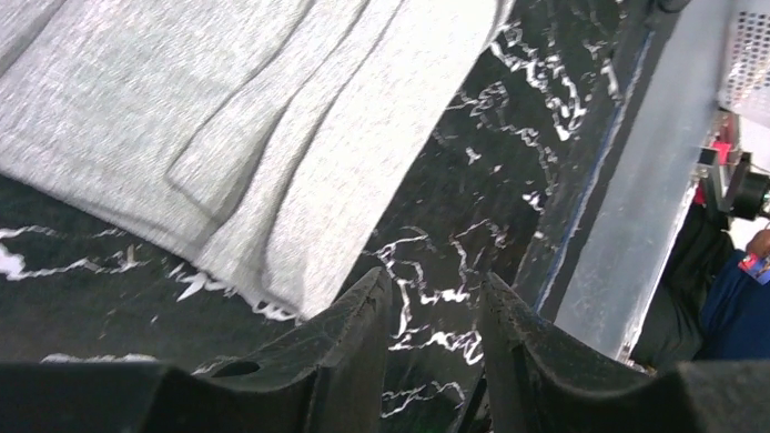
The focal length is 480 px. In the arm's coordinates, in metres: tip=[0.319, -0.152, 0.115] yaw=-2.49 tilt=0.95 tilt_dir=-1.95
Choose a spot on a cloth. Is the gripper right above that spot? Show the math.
Cloth: at (215, 106)
Spot straight below the gripper: (269, 204)
Offset right in the image ≈ -0.013 m
Offset up in the image ≈ 0.043 m
Image right, in the arm's axes = (cos(yaw), sin(yaw)) = (cos(-2.49), sin(-2.49)) = (-0.795, -0.606)
Image up, in the arm's axes = (-sin(yaw), cos(yaw)) = (0.606, -0.795)
Move = offset right × image right + offset up × image up = -0.013 × (-0.795, -0.606) + 0.043 × (0.606, -0.795) = (0.036, -0.026) m
Goal = tip + move = (0.319, -0.152) + (0.036, -0.026) = (0.355, -0.178) m
Length of the move = √(0.036² + (-0.026)²) = 0.044 m
Lined up (within 0.02 m)? 0.044 ≥ 0.02, so no
